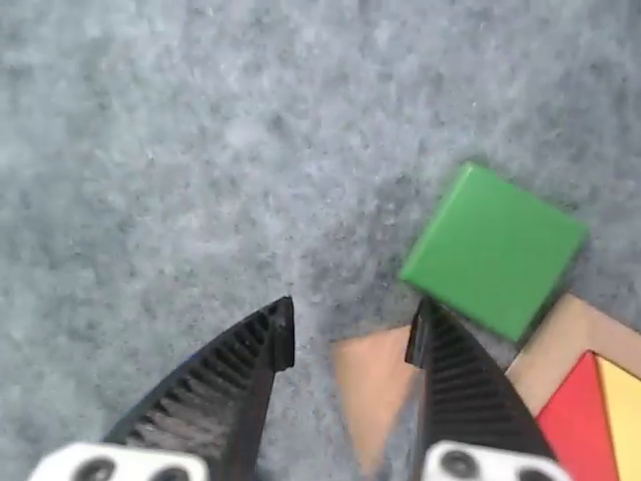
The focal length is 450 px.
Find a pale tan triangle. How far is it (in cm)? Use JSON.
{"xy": [375, 375], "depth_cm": 13.4}
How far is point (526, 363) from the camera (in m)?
0.126
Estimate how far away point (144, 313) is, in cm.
13.8
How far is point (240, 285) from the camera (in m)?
0.133
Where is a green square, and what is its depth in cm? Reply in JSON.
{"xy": [493, 255], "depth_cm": 11.5}
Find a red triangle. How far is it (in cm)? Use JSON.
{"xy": [573, 420], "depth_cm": 12.2}
